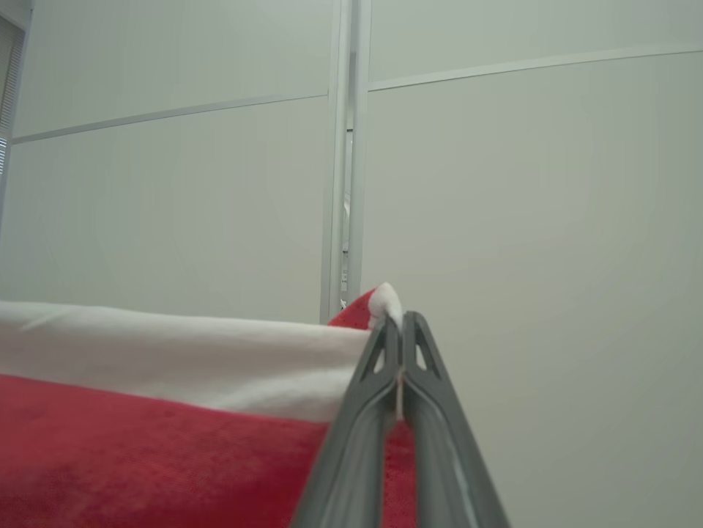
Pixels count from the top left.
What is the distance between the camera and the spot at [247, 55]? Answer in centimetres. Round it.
92
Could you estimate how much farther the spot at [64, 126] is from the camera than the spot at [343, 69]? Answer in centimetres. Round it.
32
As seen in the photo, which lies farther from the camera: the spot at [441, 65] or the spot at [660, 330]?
spot at [441, 65]
